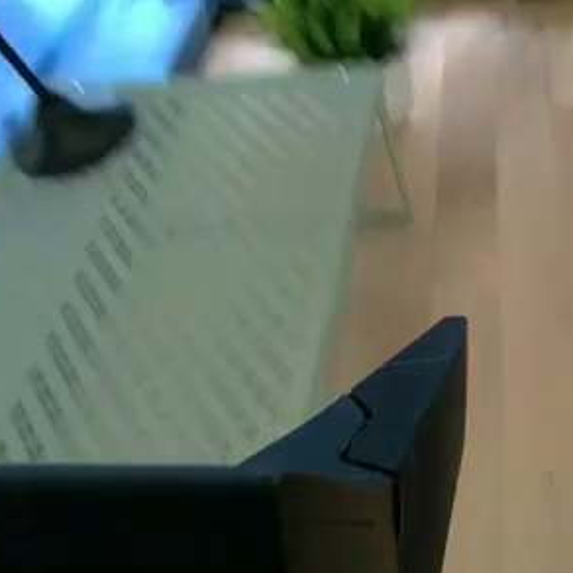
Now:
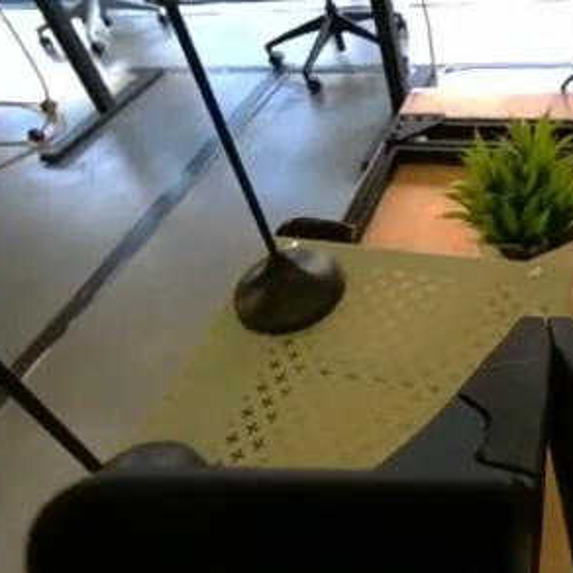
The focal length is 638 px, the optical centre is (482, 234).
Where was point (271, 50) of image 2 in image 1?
out of view
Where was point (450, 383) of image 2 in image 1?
[251, 192]
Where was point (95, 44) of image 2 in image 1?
out of view
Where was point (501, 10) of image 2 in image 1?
out of view
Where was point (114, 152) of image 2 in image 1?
out of view
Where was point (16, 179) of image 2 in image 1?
out of view
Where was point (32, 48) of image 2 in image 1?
out of view
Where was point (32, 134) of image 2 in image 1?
out of view
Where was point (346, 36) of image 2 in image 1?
out of view
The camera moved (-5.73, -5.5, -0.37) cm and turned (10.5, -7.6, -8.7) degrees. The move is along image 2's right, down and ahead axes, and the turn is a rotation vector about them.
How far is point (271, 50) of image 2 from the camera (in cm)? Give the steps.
Same point in image 1: out of view, so can't triangulate
Depth by eye: about 312.7 cm
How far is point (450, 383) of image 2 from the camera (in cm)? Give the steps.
Same point in image 1: (251, 192)
Lens distortion: small
Without the rotation = (251, 192) rotated by (-10.5, 7.6, 8.7) degrees = (343, 281)
Parallax in x = 343 - 450 = -107 px
Pixels from centre = 343 - 482 = -139 px
Depth = (focal length * move right - pixels from centre * move ahead) / parallax = (638 * (-5.73) - (-139) * (-0.37)) / (-107) = (-3655.74 - 51.43) / (-107) = -3707.17 / (-107) = 34.6 cm
